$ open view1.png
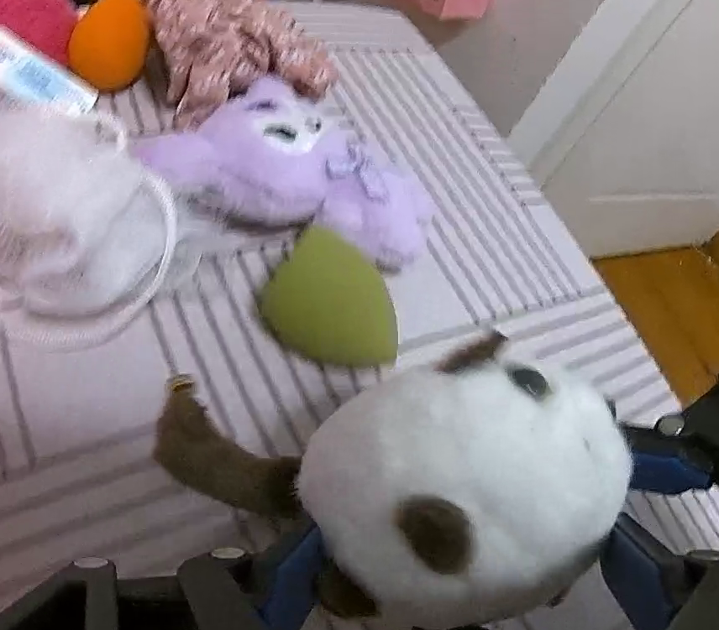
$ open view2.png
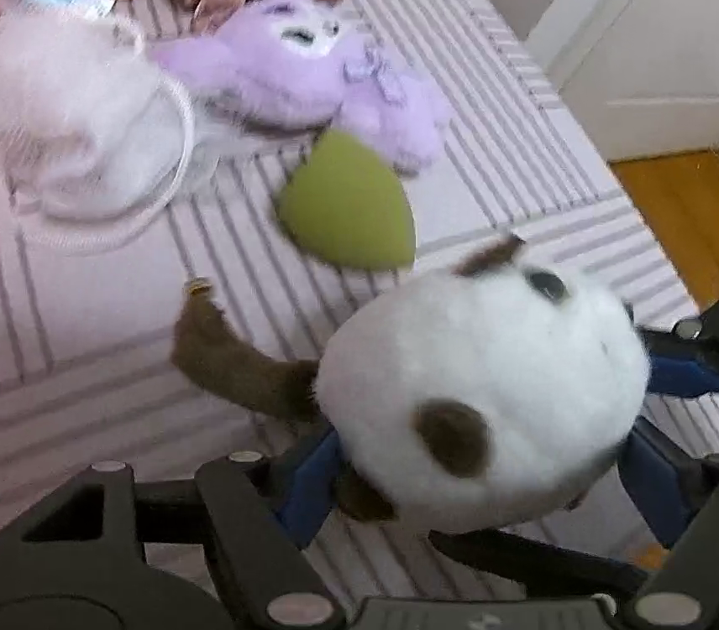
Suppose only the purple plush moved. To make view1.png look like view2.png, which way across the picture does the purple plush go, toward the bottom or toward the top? toward the top
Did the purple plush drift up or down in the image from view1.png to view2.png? up
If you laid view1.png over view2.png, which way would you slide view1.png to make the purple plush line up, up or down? up
